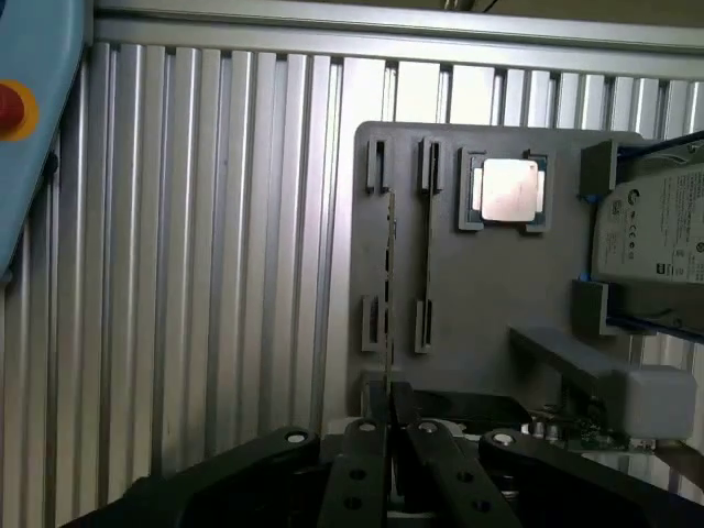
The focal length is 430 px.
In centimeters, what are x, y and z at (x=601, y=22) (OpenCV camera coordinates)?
(18.1, -17.9, 31.0)

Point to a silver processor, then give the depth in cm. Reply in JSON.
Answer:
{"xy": [508, 190], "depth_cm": 29.5}

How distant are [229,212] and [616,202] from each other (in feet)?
0.865

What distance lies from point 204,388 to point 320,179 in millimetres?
177

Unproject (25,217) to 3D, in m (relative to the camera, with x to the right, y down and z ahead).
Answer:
(-0.217, -0.035, 0.285)

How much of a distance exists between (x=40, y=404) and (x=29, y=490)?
0.066 metres

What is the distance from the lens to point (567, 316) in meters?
0.313

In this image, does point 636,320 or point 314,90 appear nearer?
point 636,320

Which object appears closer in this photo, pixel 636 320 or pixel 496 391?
pixel 636 320

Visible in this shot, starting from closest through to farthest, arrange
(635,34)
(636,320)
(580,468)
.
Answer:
1. (580,468)
2. (636,320)
3. (635,34)

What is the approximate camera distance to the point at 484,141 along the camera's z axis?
0.307 metres

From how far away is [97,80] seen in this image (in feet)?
1.013

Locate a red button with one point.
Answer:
[9,110]

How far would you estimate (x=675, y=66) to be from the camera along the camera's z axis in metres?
0.313

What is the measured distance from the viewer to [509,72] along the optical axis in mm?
312

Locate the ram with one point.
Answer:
[391,276]

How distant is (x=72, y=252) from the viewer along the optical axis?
0.316m

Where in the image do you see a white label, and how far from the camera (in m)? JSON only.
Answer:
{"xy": [660, 243], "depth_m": 0.240}

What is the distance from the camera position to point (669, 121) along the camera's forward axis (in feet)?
1.032

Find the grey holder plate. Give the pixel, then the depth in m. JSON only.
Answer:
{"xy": [484, 298], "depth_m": 0.312}

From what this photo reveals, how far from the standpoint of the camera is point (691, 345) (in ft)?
1.063

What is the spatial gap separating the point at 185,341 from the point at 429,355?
17.9cm
